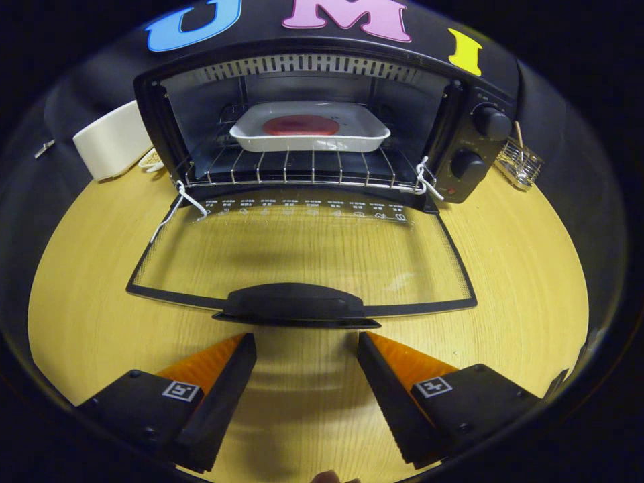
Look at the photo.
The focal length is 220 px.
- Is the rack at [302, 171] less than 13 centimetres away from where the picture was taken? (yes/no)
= No.
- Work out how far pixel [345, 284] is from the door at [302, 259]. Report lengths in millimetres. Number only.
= 45
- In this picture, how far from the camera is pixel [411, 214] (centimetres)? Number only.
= 22.3
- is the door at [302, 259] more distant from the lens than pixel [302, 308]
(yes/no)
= Yes.
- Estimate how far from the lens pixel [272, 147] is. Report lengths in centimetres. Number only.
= 17.8
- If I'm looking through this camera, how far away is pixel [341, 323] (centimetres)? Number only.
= 15.3
